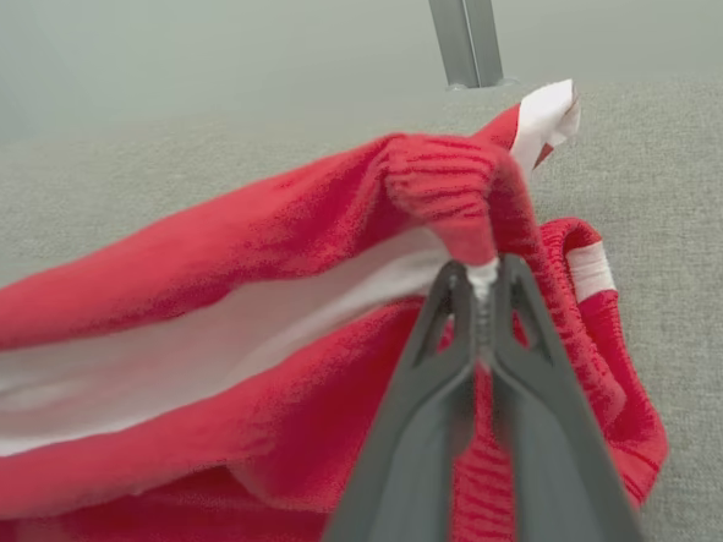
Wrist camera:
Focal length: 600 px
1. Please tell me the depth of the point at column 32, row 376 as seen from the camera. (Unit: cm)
16.6 centimeters or so.
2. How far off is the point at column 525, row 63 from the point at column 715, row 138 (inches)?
Estimated: 17.7 inches.
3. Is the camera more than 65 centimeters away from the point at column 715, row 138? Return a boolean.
False
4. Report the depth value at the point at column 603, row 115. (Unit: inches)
Its depth is about 12.7 inches.
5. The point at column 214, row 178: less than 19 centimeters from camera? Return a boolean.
False
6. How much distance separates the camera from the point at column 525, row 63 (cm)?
Estimated at 68.2 centimeters.
